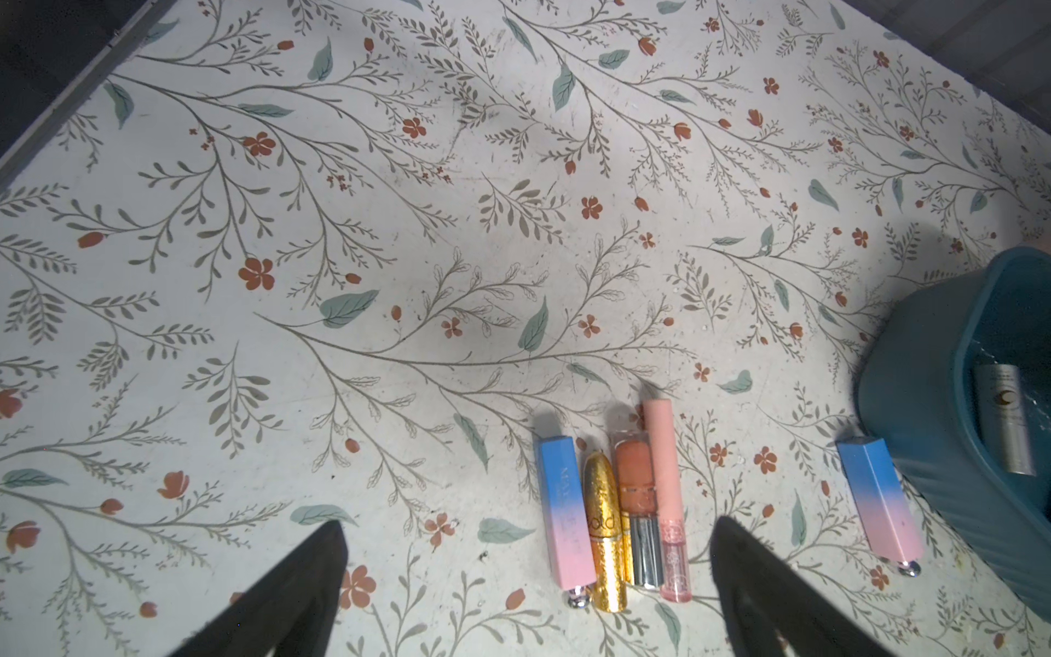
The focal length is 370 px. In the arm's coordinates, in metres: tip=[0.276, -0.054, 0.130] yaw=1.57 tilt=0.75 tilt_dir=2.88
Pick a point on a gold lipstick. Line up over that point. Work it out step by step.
Gold lipstick: at (600, 484)
Spot straight below the gripper: (478, 478)
Gap right in the picture ≈ 0.065 m
Gap up in the picture ≈ -0.003 m
Picture right, in the arm's axes = (cos(yaw), sin(yaw)) = (cos(1.57), sin(1.57)) = (0.001, 1.000)
Picture up, in the arm's axes = (-sin(yaw), cos(yaw)) = (-1.000, 0.001)
Move = gap right × picture right + gap up × picture up = 0.065 × (0.001, 1.000) + (-0.003) × (-1.000, 0.001) = (0.003, 0.065) m
Goal = tip + move = (0.276, -0.054) + (0.003, 0.065) = (0.279, 0.011) m
Length of the move = √(0.003² + 0.065²) = 0.065 m
Lined up to begin with (within 0.02 m)? 0.065 ≥ 0.02, so no
